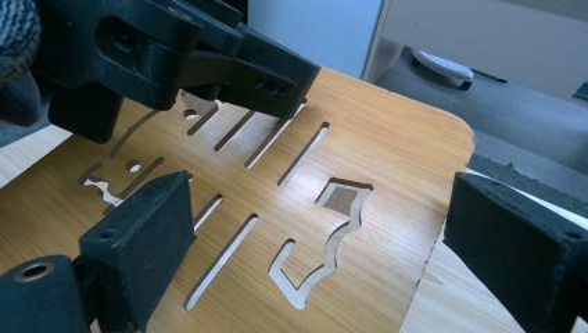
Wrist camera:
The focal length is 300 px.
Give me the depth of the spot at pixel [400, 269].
about 8.3 cm
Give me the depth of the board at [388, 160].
about 9.9 cm
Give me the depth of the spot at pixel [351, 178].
about 9.7 cm
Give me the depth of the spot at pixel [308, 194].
about 9.6 cm
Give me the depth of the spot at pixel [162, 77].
about 6.6 cm
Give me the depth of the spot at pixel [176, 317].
about 8.0 cm
